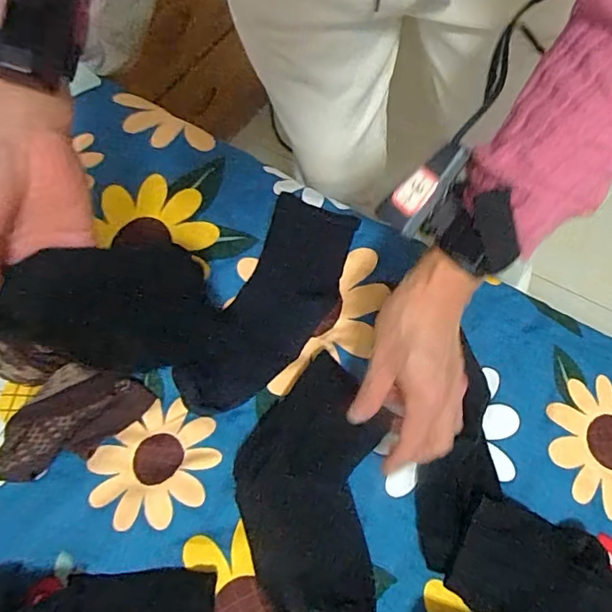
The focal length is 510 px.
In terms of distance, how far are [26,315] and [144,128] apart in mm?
250

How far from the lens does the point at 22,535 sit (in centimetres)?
44.6

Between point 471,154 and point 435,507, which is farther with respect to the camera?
point 435,507

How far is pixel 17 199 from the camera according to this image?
12.62 inches

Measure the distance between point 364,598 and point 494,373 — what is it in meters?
0.21

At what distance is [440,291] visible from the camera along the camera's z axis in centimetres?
32.2

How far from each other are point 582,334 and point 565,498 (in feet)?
0.47

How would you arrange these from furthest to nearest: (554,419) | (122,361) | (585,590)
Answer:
1. (122,361)
2. (554,419)
3. (585,590)

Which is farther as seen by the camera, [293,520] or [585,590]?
[293,520]

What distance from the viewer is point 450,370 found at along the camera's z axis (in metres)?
0.34

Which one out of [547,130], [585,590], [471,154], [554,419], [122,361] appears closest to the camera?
[547,130]

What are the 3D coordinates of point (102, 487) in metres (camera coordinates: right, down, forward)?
(-0.166, 0.150, 0.453)

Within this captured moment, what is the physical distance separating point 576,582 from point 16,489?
0.45 meters

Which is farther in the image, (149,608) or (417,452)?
(149,608)

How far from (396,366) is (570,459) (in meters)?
0.19

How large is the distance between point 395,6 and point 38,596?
1.807 ft

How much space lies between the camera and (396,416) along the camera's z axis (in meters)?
0.42

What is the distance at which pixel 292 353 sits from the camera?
0.47 metres

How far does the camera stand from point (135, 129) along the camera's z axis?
0.58 meters

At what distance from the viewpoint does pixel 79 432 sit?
1.476ft

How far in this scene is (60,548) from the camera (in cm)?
43.9

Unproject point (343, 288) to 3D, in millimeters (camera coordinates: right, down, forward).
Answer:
(38, -17, 484)

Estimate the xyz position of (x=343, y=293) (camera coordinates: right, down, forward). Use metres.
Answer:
(0.038, -0.013, 0.483)
